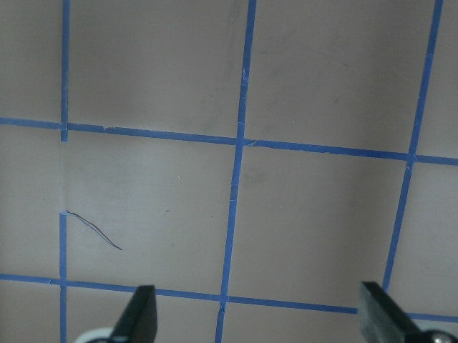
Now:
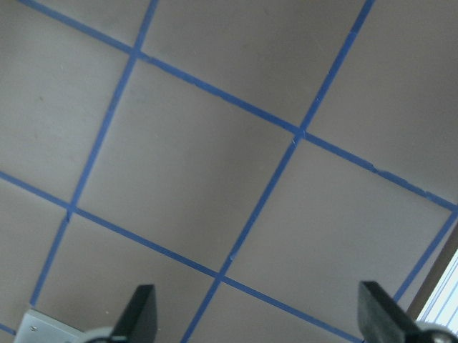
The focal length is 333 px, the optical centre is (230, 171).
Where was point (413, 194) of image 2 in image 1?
out of view
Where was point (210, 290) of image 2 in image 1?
hidden
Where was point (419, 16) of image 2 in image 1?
out of view
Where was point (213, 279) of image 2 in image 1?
hidden
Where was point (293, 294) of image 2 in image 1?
out of view
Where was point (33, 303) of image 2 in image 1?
out of view
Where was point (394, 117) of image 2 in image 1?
out of view
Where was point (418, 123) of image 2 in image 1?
out of view
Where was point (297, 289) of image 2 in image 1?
out of view
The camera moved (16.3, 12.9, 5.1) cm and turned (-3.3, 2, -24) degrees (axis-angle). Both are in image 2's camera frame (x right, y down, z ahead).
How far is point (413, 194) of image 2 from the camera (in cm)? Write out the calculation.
In image 1: out of view, so can't triangulate
Depth by eye ≈ 42.6 cm
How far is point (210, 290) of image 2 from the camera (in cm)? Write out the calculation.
In image 1: hidden, so can't triangulate
Depth by eye ≈ 48.0 cm
